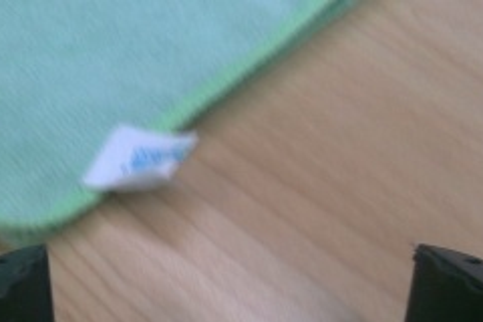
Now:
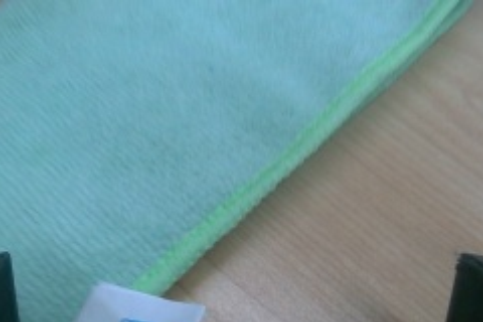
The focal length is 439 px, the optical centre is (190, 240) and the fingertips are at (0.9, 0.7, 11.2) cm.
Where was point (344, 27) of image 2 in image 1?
out of view
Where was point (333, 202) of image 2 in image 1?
[303, 91]
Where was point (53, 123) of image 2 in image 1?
[79, 29]
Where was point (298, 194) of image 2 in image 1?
[274, 81]
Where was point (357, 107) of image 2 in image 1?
[321, 12]
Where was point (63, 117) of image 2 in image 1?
[87, 25]
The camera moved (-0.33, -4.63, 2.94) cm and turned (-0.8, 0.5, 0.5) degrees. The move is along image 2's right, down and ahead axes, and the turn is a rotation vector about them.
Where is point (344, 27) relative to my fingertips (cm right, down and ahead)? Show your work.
Same point in image 1: out of view, so can't triangulate
Depth: about 14.8 cm
Right of the camera: about 5.3 cm
Down from the camera: about -7.3 cm
From the fingertips = (right, down, depth) - fingertips = (5.3, -7.3, 14.8) - (0.9, 0.7, 11.2) = (4.4, -8.0, 3.6) cm
Between the fingers? no
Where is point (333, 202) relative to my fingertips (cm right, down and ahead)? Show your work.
Same point in image 1: (303, 91)
Lens distortion: small
Corrected for the turn = (303, 91) rotated by (0.8, -0.5, -0.5) degrees = (298, 83)
Disparity in y = 83 - 202 = -119 px
Pixels from centre = 83 - 240 = -157 px
Depth = (focal length * move down - pixels from centre * move ahead) / disparity = (439 * (-4.63) - (-157) * 2.94) / (-119) = (-2032.57 - (-461.58)) / (-119) = -1570.99 / (-119) = 13.2 cm
Right of the camera = (x - centre x) * depth / focal length = (333 - 190) * 13.2 / 439 = 4.3 cm
Down from the camera = (y - centre y) * depth / focal length = (202 - 240) * 13.2 / 439 = -1.1 cm
From the fingertips = (right, down, depth) - fingertips = (4.3, -1.1, 13.2) - (0.9, 0.7, 11.2) = (3.4, -1.8, 2.0) cm
Between the fingers? no
